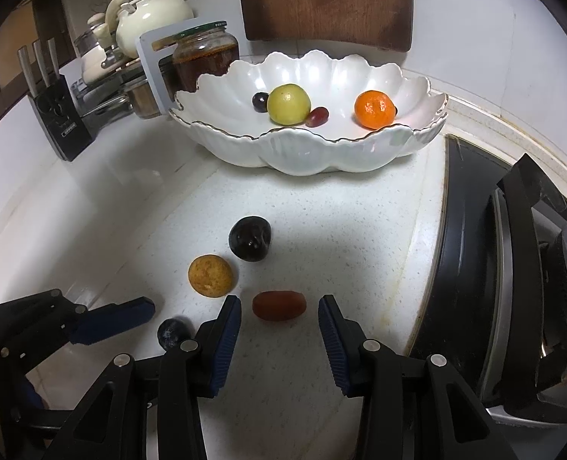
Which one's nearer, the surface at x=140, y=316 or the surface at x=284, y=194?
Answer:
the surface at x=140, y=316
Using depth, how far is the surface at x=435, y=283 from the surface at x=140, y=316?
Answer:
approximately 19 cm
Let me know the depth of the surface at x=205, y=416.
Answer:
approximately 9 cm
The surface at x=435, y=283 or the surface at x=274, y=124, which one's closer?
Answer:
the surface at x=435, y=283
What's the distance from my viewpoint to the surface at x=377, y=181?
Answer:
approximately 19 cm
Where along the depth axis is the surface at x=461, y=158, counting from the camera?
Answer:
approximately 20 cm
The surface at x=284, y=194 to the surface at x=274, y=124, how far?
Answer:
approximately 11 cm
